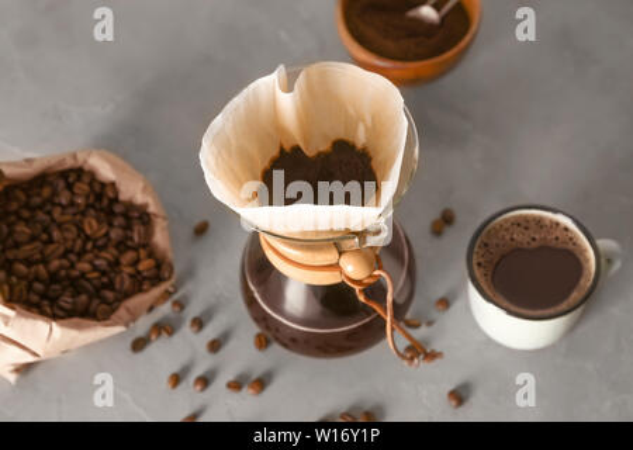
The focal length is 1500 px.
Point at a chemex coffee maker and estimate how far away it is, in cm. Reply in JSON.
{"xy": [320, 260], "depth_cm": 87.7}
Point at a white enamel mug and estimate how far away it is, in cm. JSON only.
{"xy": [542, 325], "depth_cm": 98.9}
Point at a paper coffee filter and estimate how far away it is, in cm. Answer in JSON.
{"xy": [310, 130], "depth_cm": 91.2}
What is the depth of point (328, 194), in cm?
89.0
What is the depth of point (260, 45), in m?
1.141
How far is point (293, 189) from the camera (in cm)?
89.4
